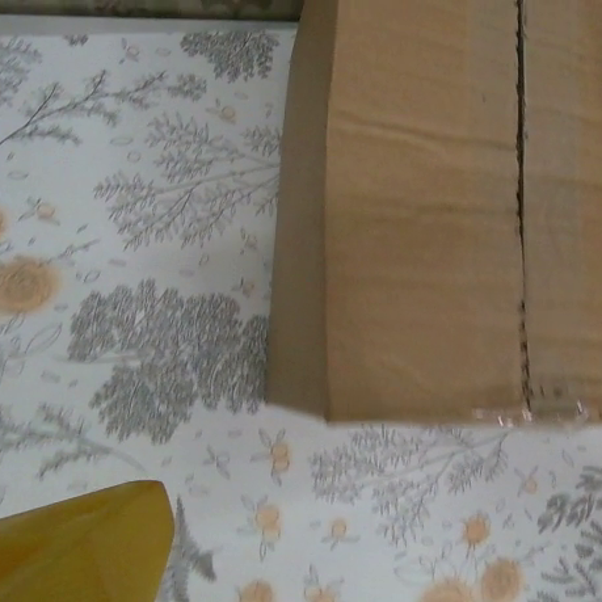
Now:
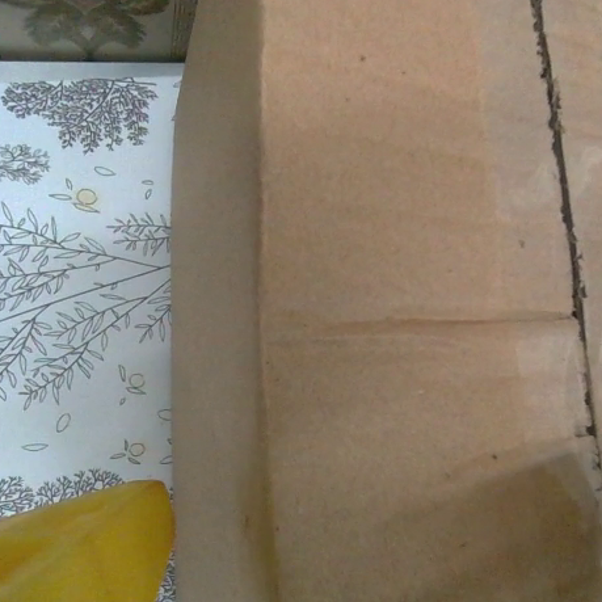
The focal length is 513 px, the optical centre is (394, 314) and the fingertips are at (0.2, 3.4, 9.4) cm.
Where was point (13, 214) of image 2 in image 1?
[183, 120]
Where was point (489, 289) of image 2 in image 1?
[459, 121]
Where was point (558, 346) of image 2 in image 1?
[501, 161]
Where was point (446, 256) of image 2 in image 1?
[434, 99]
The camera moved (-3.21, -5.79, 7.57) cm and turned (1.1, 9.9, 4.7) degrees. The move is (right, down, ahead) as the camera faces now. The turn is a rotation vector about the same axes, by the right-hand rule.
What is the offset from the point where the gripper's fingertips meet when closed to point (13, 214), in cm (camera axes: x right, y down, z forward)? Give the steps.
Match in image 1: (183, 120)
Lens distortion: small
Without the rotation = (183, 120) rotated by (-1.1, -9.9, -4.7) degrees = (55, 136)
Shift in y = 136 - 214 = -78 px
Pixels from centre = 136 - 314 = -178 px
Depth = (focal length * move down - pixels from centre * move ahead) / shift = (513 * (-5.79) - (-178) * 7.57) / (-78) = (-2970.27 - (-1347.46)) / (-78) = -1622.81 / (-78) = 20.8 cm
Right of the camera ~ -15.7 cm
Down from the camera ~ -4.1 cm
Offset = (right, down, depth) - fingertips = (-15.7, -4.1, 20.8) - (0.2, 3.4, 9.4) = (-15.9, -7.5, 11.4) cm
Would the fingertips close on that exact spot? no
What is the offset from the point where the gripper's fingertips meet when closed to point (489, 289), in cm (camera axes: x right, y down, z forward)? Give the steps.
Match in image 1: (459, 121)
Lens distortion: small
Without the rotation = (459, 121) rotated by (-1.1, -9.9, -4.7) degrees = (355, 132)
Shift in y = 132 - 289 = -157 px
Pixels from centre = 132 - 314 = -182 px
Depth = (focal length * move down - pixels from centre * move ahead) / shift = (513 * (-5.79) - (-182) * 7.57) / (-157) = (-2970.27 - (-1377.74)) / (-157) = -1592.53 / (-157) = 10.1 cm
Right of the camera = (x - centre x) * depth / focal length = (489 - 394) * 10.1 / 513 = 1.9 cm
Down from the camera = (y - centre y) * depth / focal length = (289 - 314) * 10.1 / 513 = -0.5 cm
Offset = (right, down, depth) - fingertips = (1.9, -0.5, 10.1) - (0.2, 3.4, 9.4) = (1.7, -3.9, 0.7) cm
Would the fingertips close on that exact spot? no
